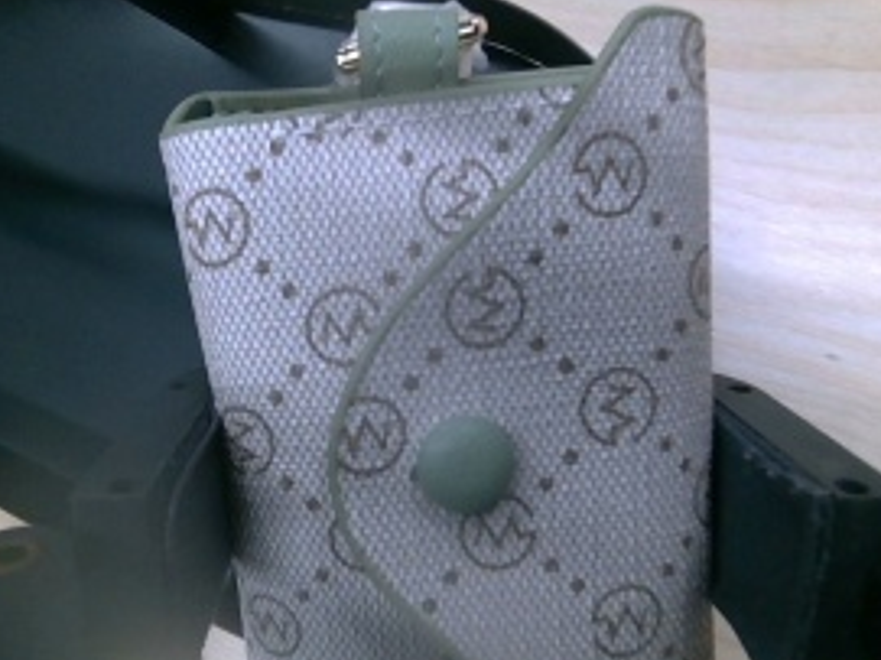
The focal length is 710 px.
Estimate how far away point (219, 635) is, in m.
0.20
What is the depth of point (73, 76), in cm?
21.3
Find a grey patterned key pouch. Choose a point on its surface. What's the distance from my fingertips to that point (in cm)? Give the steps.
Where the fingertips would meet: pixel (445, 411), depth ≈ 11.2 cm
Grey patterned key pouch: pixel (443, 225), depth ≈ 7.0 cm
Ahead = object depth - fingertip depth = 7.0 - 11.2 = -4.2 cm
Right of the fingertips ≈ -0.3 cm
Down from the fingertips ≈ -2.1 cm
Straight-line distance = sqrt(ahead^2 + right^2 + down^2) = sqrt((-4.2)^2 + (-0.3)^2 + (-2.1)^2) = 4.7 cm
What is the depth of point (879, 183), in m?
0.14
